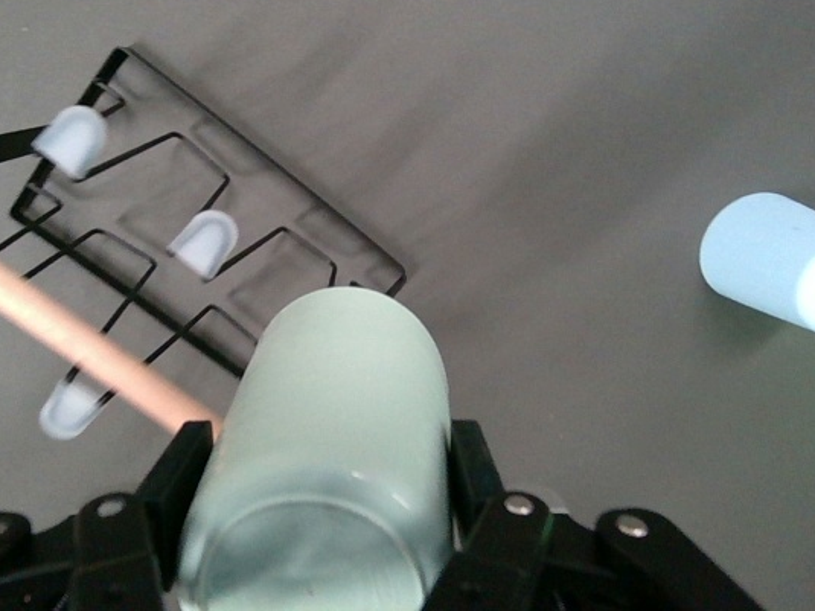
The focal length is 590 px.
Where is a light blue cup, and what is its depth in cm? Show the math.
Position in the image: (773, 261)
Endpoints: (762, 311), (801, 205)
Apparent span = √((801 − 762)² + (311 − 205)²) = 113 px
Physical span ≈ 6.9 cm
Depth = focal length × physical span / apparent span = 590 × 6.9 / 113 = 36.0 cm
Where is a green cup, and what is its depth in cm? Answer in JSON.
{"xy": [331, 428], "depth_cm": 12.4}
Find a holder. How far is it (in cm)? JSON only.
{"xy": [322, 223], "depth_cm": 38.8}
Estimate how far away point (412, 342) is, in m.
0.17
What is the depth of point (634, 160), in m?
0.38
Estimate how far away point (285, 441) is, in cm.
12.2
